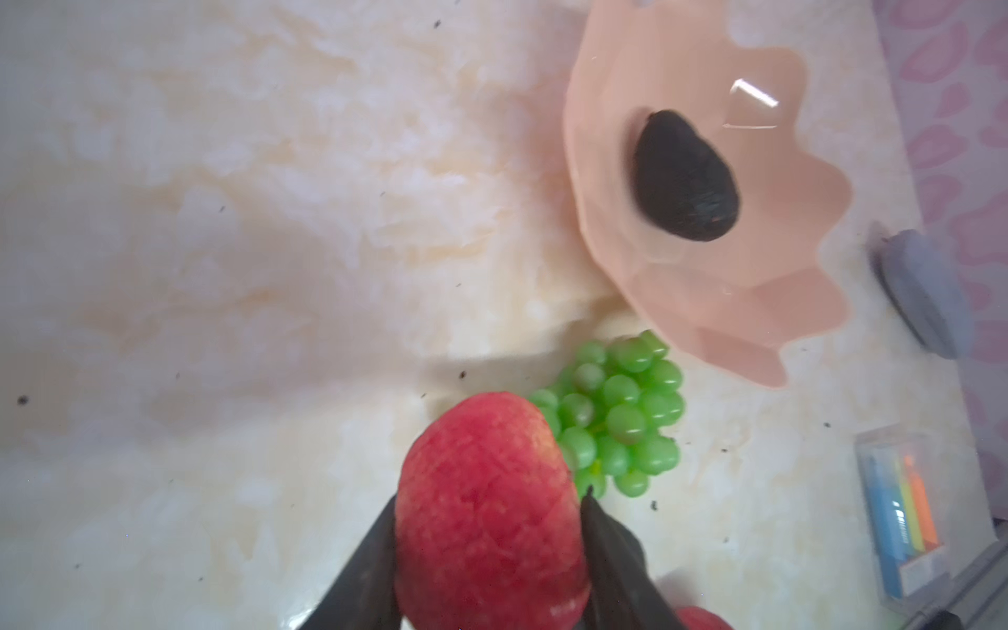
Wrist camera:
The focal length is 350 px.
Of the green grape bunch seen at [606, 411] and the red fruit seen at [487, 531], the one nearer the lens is the red fruit.
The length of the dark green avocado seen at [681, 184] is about 8.4 centimeters.
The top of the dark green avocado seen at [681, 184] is 5.7 centimeters above the work surface.
